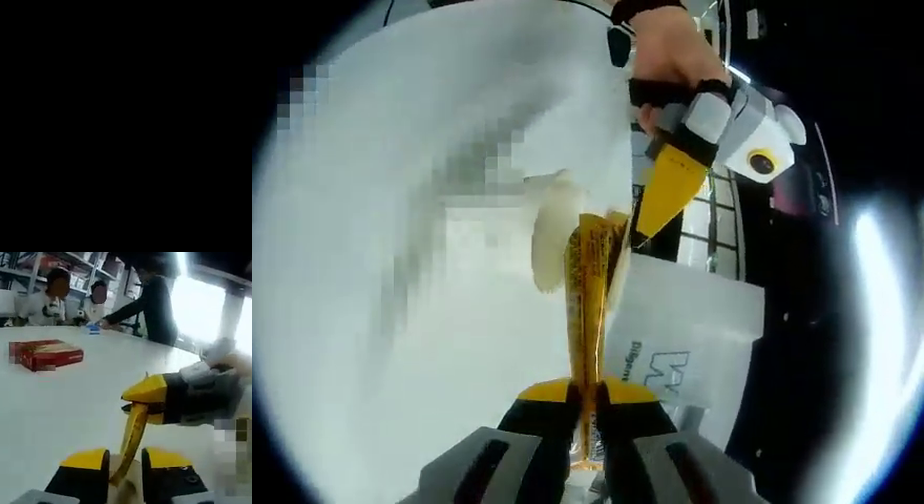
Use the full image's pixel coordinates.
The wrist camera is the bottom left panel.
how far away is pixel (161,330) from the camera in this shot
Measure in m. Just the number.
1.798
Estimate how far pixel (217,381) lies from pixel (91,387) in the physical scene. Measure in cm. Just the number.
37.9
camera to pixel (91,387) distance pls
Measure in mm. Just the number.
513
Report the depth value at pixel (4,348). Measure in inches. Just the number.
24.5
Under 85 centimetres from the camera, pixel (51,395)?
yes
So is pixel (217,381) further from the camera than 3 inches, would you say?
yes
